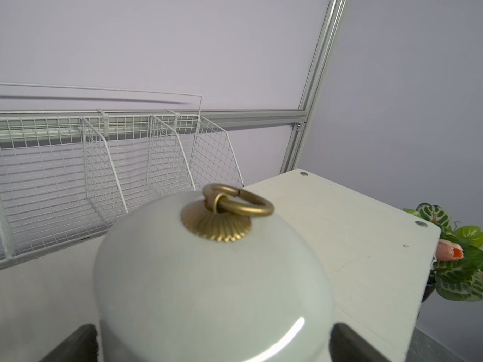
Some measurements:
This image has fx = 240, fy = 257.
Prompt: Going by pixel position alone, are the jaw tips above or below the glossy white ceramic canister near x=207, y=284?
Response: below

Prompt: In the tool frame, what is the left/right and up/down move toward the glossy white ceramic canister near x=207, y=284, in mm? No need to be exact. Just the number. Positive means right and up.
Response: [+0, +45]

